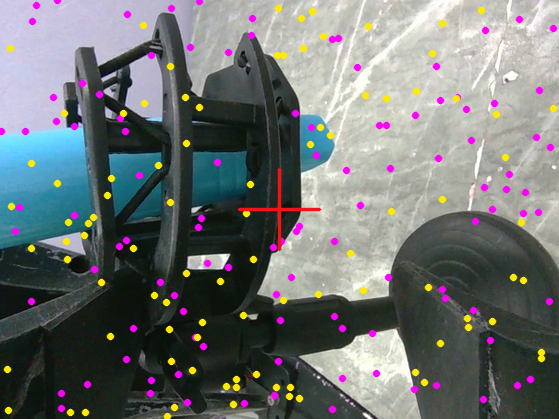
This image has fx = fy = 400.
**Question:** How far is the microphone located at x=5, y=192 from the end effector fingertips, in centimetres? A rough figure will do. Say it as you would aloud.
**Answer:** Nine centimetres

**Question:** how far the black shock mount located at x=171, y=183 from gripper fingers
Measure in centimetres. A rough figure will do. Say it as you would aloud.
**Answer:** Six centimetres

